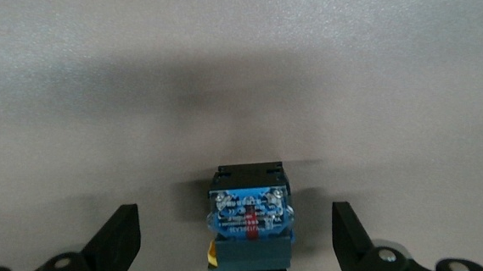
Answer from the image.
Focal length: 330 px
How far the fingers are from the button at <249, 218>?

3.7 centimeters

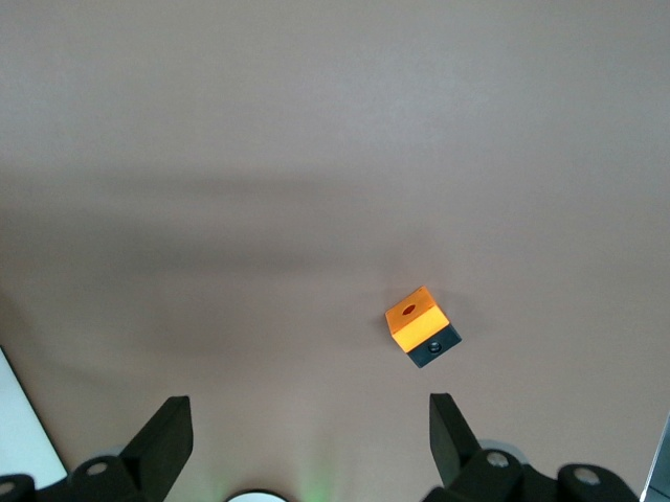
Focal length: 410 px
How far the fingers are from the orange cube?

39.0 centimeters

